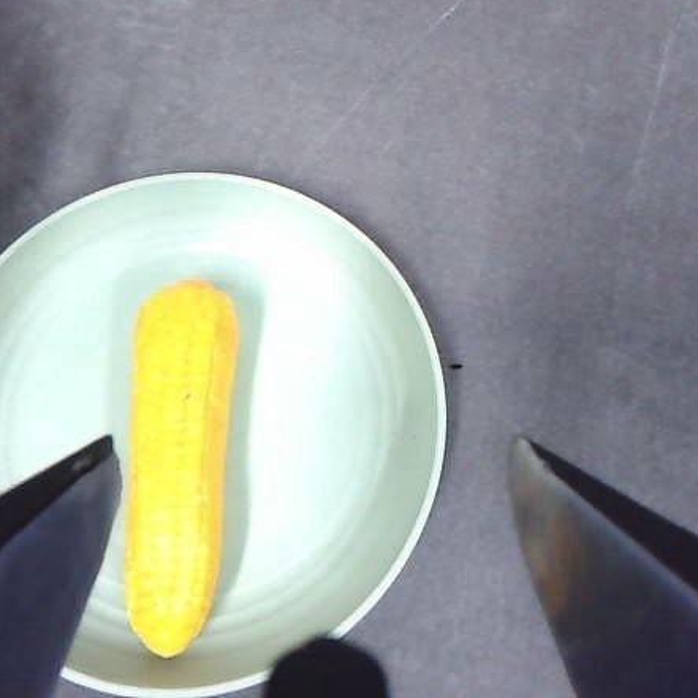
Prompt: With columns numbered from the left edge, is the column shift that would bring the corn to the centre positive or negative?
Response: positive

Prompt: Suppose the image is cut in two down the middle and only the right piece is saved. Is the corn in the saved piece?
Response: no

